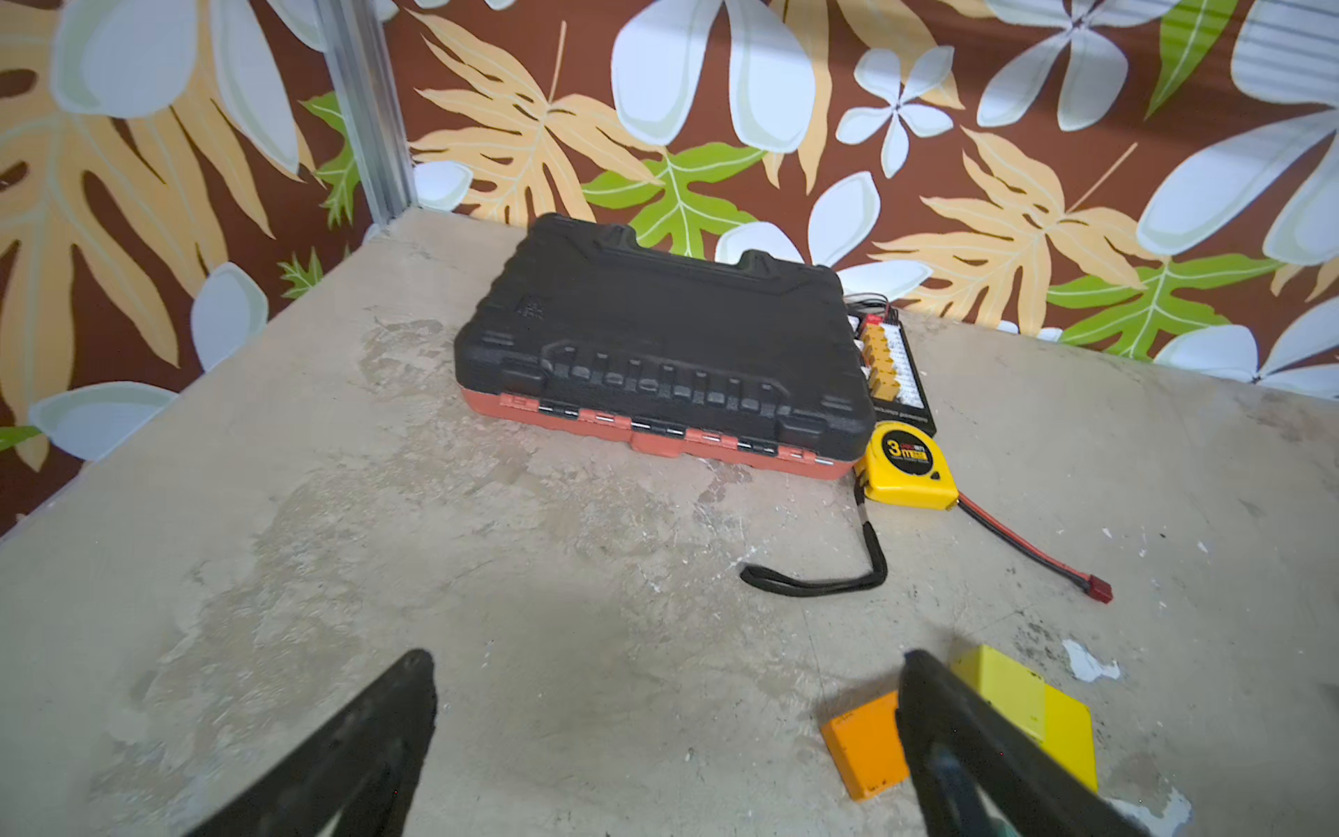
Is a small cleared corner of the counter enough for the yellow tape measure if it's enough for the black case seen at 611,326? yes
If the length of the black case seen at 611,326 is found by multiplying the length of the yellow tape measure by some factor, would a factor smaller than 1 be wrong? yes
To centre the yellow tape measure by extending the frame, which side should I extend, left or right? right
